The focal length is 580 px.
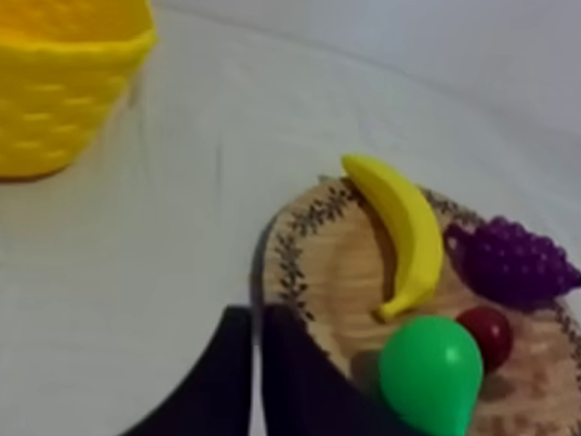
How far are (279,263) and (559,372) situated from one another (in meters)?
0.253

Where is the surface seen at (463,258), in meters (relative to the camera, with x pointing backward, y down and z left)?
(-0.495, 0.036, -0.154)

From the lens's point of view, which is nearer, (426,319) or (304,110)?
(426,319)

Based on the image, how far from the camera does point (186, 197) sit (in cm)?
43.4

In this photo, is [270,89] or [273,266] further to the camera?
[270,89]

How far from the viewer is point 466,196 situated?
1.961 feet

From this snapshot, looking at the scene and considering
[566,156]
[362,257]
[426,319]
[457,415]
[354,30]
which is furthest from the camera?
[566,156]

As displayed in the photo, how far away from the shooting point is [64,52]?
293 mm

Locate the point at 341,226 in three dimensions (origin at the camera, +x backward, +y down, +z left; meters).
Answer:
(-0.465, 0.007, -0.041)

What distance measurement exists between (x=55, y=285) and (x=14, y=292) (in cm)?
2.7

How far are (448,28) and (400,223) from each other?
392 millimetres

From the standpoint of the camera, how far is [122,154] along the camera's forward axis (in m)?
0.438

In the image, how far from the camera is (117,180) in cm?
41.7

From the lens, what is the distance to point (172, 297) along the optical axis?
35.9 cm

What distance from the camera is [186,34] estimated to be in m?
0.606

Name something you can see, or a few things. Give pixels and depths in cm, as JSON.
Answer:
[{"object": "pear", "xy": [430, 372], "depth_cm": 32.8}]

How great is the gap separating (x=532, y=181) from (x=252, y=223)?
43.5 cm

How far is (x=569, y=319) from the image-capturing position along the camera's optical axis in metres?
0.486
